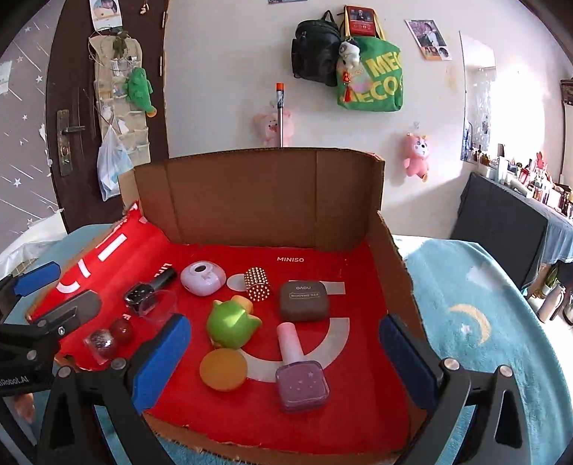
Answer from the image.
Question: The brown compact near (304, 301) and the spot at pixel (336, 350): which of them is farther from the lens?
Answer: the brown compact near (304, 301)

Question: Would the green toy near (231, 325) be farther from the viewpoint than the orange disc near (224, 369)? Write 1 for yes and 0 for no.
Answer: 1

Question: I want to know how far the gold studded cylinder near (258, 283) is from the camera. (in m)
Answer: about 0.229 m

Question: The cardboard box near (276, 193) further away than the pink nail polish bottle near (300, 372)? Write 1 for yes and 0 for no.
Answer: 1

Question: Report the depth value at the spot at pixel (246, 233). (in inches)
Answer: about 12.5 in

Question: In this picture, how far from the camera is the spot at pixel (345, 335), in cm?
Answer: about 18.8 cm

